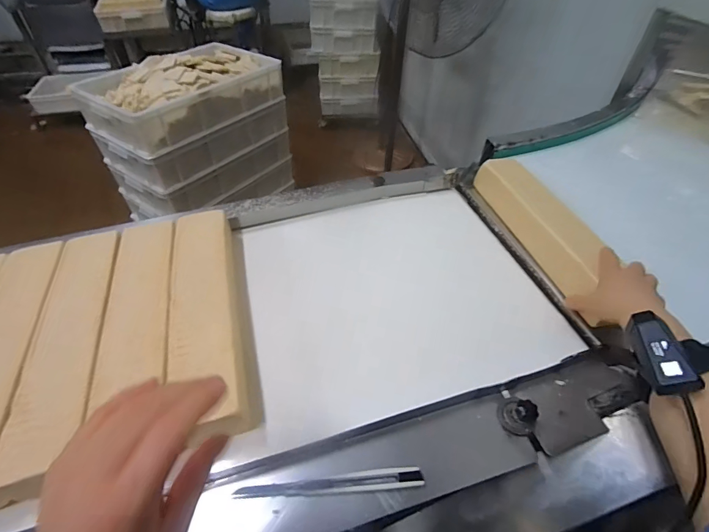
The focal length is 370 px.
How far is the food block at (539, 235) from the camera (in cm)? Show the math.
Edges: (486, 161), (594, 290)
True span ≈ 27.4 cm
Span in pixels = sqrt((594 - 486)^2 + (290 - 161)^2) = 168 px
Distance = focal length * true span / span in pixels = 370 * 27.4 / 168 = 60.3 cm
